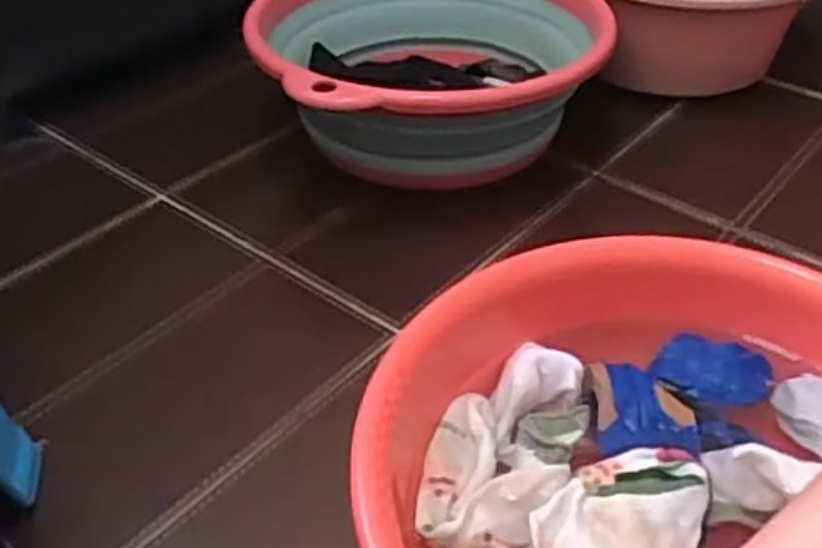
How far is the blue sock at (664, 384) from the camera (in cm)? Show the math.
Opposite edges: (590, 386), (773, 386)
True span ~ 11.7 cm
Apparent span = 773 - 590 = 183 px
Focal length ~ 930 px
Depth = focal length * true span / apparent span = 930 * 11.7 / 183 = 59.5 cm
